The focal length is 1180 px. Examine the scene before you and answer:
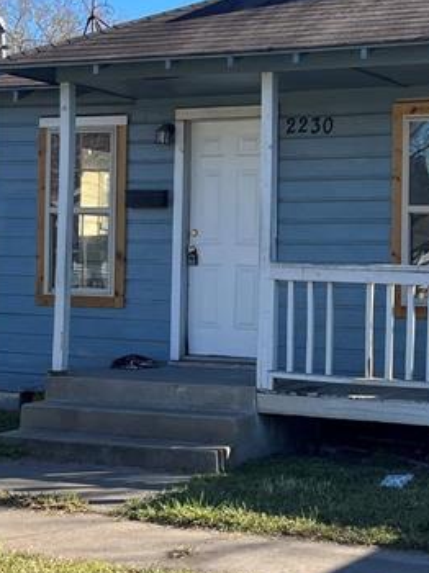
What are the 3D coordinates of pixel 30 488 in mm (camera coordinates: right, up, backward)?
(-1147, -1259, -7596)

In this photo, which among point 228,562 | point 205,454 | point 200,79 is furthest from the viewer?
point 200,79

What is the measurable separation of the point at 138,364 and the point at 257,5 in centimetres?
318

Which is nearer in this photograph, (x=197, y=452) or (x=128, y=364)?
(x=197, y=452)

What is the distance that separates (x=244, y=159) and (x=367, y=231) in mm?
1352

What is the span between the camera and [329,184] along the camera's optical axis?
374 inches

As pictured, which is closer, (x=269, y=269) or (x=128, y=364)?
(x=269, y=269)

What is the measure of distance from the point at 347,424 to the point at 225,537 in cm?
286

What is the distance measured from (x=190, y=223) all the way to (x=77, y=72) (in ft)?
5.52

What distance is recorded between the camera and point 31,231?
11057mm

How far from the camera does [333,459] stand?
856cm

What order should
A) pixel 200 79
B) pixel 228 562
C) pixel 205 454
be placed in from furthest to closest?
pixel 200 79
pixel 205 454
pixel 228 562

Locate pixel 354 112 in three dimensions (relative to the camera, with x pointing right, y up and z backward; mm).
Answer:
(1118, 1394, -9331)

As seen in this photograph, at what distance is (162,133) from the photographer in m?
10.2

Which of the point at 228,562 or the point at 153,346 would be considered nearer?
the point at 228,562

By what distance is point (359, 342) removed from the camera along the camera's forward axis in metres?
9.36

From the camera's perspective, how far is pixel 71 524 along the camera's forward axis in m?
6.72

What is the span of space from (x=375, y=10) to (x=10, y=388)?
194 inches

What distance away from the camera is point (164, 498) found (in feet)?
23.6

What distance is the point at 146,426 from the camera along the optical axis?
8.52 m

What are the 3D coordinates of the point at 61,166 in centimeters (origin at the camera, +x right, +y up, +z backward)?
(-122, 97, -950)

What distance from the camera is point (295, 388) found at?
28.6 ft

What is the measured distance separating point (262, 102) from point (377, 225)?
144 centimetres
